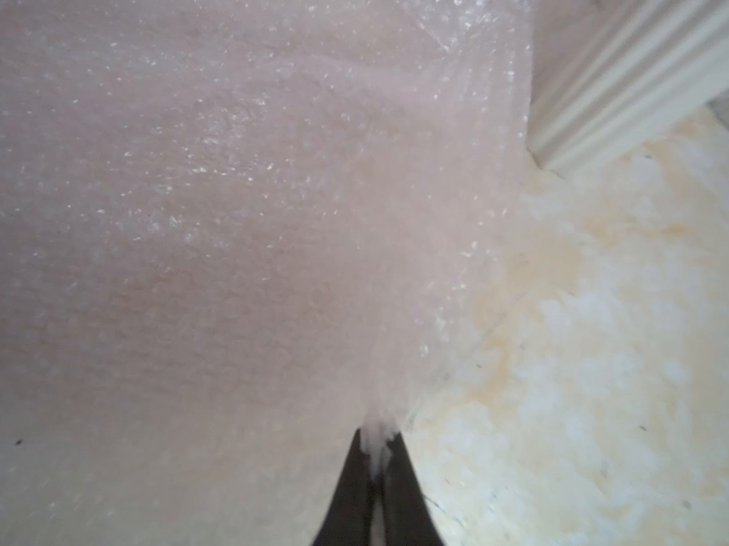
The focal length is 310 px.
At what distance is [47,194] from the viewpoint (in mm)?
164

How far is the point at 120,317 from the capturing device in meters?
0.158

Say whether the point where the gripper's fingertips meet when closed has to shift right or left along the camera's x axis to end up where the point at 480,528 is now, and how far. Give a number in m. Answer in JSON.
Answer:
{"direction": "right", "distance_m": 0.058}

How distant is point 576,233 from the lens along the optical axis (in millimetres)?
188

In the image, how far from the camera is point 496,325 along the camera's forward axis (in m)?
0.176

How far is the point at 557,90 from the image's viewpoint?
16.2 centimetres

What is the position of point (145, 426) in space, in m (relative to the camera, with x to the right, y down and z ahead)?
(-0.106, 0.069, 0.152)

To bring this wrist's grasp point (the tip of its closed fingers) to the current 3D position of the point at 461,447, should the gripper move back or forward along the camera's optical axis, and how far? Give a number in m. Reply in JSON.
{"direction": "forward", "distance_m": 0.069}

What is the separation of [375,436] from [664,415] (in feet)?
0.647

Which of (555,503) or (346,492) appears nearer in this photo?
(346,492)

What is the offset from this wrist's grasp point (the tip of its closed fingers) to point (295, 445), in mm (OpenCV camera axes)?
(-37, 32, 61)

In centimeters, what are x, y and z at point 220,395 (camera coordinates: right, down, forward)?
(-7.2, 5.8, 15.7)

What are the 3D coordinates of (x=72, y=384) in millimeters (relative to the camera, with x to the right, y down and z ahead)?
(-141, 50, 152)

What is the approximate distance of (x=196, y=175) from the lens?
0.171 m

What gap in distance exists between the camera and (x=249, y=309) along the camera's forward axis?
163 millimetres

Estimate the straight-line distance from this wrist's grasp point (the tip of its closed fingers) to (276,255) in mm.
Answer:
106

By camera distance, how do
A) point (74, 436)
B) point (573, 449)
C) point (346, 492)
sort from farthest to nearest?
point (573, 449) > point (74, 436) > point (346, 492)

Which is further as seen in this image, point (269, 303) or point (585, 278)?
point (585, 278)

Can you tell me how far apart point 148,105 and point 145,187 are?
0.045 meters

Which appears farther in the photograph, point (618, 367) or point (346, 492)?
point (618, 367)

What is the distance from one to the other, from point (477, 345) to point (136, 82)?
0.237 m

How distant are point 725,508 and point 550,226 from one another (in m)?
0.180

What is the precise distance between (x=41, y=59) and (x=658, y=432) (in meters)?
0.403

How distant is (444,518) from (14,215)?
0.265 metres

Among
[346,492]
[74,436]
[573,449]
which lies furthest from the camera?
[573,449]

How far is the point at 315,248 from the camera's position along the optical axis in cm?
17.1

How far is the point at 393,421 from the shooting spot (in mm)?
164
